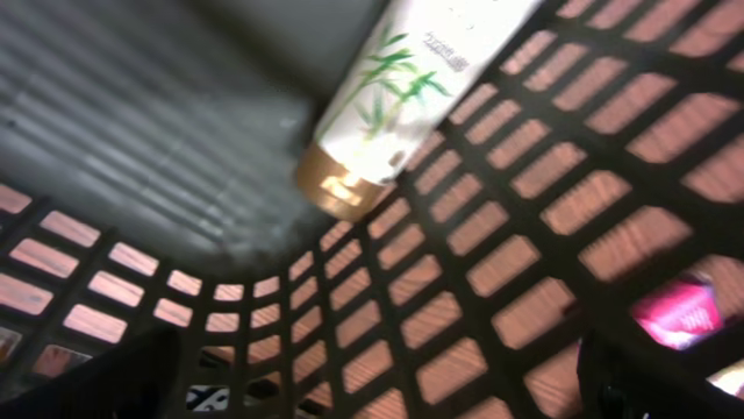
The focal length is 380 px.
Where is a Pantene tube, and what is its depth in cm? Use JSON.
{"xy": [437, 40], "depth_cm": 17.2}
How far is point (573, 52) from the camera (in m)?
0.169
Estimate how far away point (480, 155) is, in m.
0.179
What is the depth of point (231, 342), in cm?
22.2
